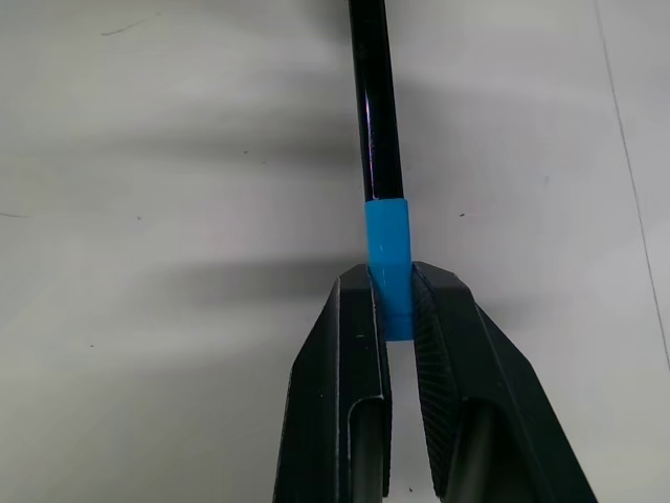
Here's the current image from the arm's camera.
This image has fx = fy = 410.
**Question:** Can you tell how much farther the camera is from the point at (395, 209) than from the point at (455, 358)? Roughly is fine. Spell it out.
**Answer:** Thirty millimetres.

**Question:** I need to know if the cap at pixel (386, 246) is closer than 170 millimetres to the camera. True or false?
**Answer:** True.

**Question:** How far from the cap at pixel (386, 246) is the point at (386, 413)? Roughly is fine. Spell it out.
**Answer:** Forty-one millimetres.

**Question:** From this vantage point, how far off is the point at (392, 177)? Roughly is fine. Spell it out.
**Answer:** Ninety-seven millimetres.

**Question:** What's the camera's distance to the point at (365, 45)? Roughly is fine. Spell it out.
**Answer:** Ninety-eight millimetres.

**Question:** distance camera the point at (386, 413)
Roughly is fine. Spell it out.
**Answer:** Sixty-two millimetres.

